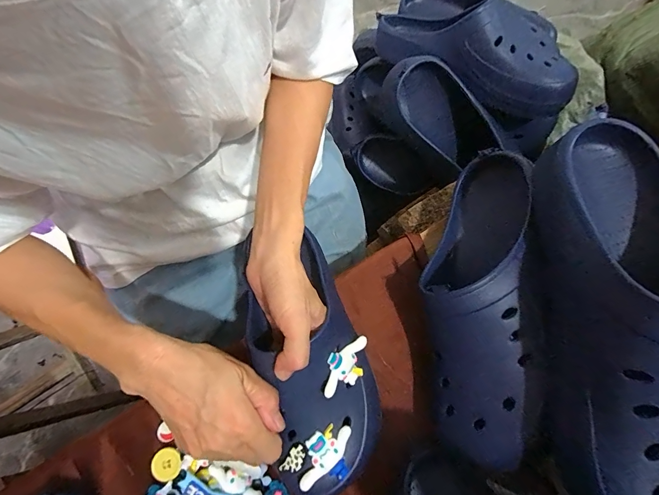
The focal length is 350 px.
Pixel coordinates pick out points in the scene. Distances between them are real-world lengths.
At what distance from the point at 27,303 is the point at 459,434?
15.23 inches

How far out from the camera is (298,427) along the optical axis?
299 mm

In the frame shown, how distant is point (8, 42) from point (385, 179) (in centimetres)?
52.4

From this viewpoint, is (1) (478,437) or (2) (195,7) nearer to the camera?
(2) (195,7)

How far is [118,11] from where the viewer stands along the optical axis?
0.178 metres

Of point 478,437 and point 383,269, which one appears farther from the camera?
point 383,269

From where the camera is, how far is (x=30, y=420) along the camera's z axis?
625 mm

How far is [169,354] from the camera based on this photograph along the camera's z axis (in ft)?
0.890

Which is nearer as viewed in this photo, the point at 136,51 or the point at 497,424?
the point at 136,51

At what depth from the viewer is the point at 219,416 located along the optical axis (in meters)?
0.260

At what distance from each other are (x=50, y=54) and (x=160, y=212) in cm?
23.6

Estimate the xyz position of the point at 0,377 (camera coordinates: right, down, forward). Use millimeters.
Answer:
(-955, 378, 1003)

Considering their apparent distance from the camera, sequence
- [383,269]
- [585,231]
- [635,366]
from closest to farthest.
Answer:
[635,366]
[585,231]
[383,269]

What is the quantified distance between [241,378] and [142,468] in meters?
0.179

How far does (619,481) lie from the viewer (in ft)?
0.693

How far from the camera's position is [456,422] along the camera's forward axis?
1.022 feet

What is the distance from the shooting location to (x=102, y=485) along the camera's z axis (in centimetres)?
34.7

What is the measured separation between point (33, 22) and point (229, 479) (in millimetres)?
370

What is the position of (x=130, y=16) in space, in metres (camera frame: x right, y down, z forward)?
(-0.106, -0.123, 0.184)

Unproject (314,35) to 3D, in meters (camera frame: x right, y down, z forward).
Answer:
(-0.012, -0.174, 0.284)

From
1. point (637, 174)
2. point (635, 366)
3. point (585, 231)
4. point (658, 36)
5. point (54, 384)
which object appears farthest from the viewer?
point (54, 384)

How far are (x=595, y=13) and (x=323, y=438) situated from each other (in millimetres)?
1859

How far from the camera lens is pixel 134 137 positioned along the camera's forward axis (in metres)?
0.275
